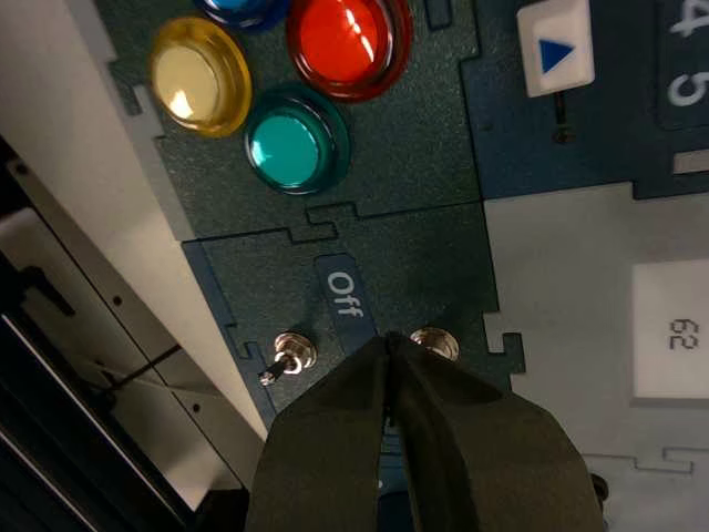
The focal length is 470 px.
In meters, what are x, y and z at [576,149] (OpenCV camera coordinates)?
(0.056, -0.030, 0.118)

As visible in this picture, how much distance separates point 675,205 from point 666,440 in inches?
3.26

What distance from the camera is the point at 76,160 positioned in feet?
0.93

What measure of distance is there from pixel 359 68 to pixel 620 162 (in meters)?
0.07

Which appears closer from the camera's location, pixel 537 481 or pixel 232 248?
pixel 537 481

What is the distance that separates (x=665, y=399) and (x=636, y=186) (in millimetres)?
72

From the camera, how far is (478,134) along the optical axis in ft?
0.41

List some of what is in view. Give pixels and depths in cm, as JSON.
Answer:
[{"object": "pale rectangular display", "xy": [685, 371], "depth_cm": 13.9}, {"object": "white slider cap", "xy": [558, 73], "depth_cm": 9.8}]

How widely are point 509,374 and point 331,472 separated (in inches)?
4.10

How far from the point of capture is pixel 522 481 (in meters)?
0.07

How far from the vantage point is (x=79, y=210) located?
303 mm

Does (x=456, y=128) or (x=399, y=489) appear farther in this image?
(x=399, y=489)

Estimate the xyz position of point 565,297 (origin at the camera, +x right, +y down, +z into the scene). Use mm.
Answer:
(63, 9, 139)

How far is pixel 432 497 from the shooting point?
0.10m

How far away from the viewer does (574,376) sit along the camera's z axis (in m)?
0.15

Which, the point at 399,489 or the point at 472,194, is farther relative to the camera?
the point at 399,489

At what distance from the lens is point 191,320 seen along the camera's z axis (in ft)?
1.05

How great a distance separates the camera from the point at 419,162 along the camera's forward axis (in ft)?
0.43
